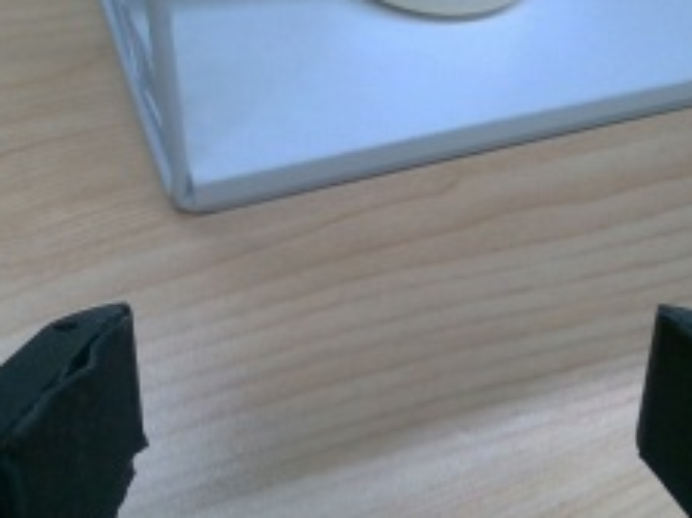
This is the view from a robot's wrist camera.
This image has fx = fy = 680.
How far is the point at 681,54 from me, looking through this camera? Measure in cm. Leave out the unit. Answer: 24.8
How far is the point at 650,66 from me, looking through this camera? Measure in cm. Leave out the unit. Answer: 24.2
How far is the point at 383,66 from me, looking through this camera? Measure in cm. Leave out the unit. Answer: 22.6
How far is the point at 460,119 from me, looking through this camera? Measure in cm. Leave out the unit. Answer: 21.4
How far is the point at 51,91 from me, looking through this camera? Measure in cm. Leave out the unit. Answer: 22.2
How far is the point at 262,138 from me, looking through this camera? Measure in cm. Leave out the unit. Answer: 20.0
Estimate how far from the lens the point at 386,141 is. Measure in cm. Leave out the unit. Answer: 20.5
